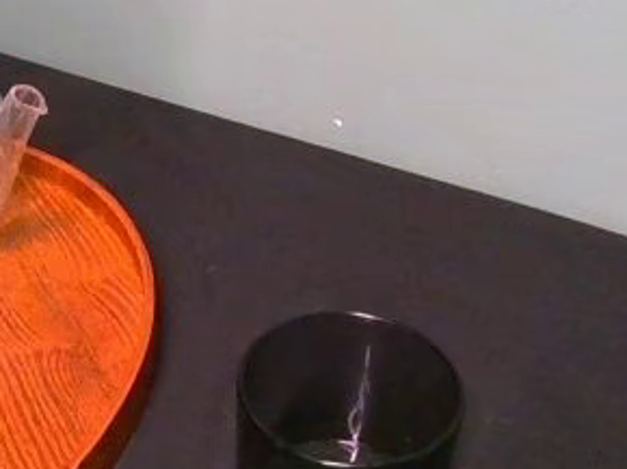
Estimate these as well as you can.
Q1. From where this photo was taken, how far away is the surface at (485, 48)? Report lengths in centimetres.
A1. 43.5 centimetres

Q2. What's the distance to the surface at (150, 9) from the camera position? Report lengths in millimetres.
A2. 525 millimetres

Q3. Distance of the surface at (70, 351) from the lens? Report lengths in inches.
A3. 12.8 inches

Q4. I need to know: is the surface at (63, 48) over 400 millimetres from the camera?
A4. Yep

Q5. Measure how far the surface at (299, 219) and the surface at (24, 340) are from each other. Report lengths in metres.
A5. 0.151 metres

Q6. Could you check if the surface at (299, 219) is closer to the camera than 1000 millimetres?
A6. Yep

